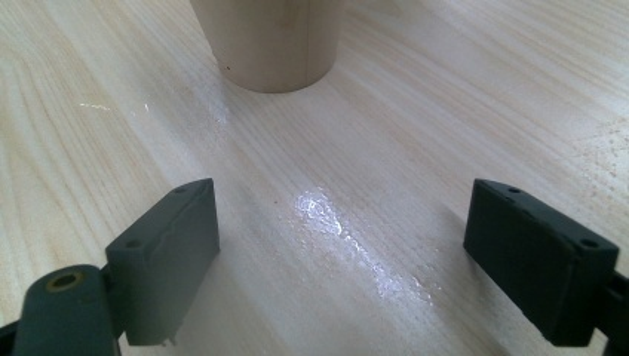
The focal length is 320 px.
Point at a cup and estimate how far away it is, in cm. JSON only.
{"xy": [272, 37], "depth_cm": 10.7}
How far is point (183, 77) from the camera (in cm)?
13.9
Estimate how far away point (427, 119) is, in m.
0.129
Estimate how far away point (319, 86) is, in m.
0.137
